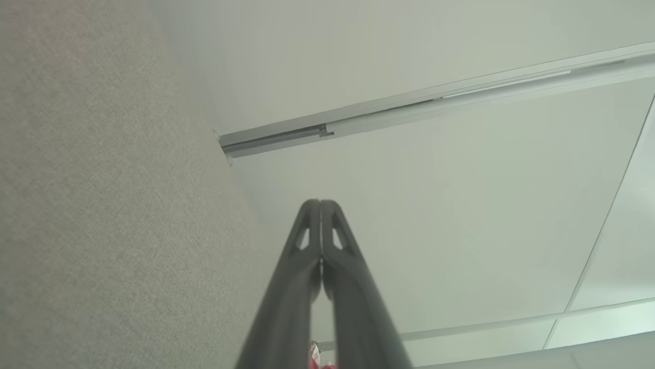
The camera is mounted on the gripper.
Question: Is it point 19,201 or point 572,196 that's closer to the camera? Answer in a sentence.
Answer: From the camera's viewpoint, the closer of point 19,201 and point 572,196 is point 19,201.

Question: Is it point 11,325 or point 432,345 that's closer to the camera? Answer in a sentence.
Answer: From the camera's viewpoint, the closer of point 11,325 and point 432,345 is point 11,325.

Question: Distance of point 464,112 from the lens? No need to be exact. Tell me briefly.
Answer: The picture puts point 464,112 at a depth of 713 mm.

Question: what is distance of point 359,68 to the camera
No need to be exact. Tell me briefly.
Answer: The distance between the lens and point 359,68 is 635 mm.

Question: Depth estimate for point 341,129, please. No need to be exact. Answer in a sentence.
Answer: From the viewpoint of this photo, point 341,129 is 725 mm away.

